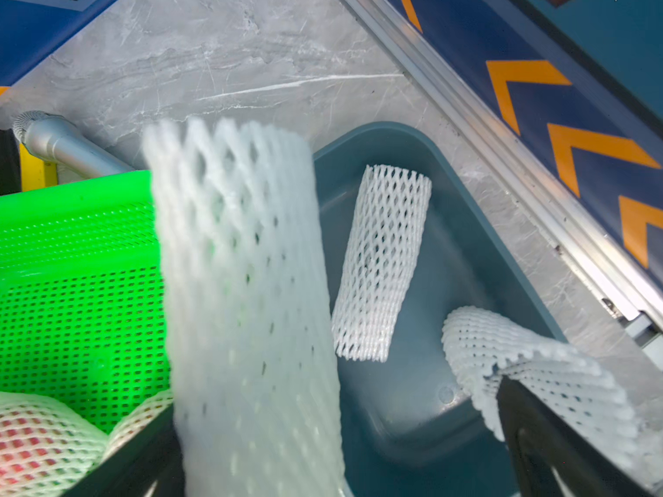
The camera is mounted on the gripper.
Counting only the direction the gripper points, the green basket near [56, 283] is ahead of the jaw tips by 19.2 centimetres.
In the left-right direction, the green basket near [56, 283] is displaced from the claw by 32.5 centimetres left.
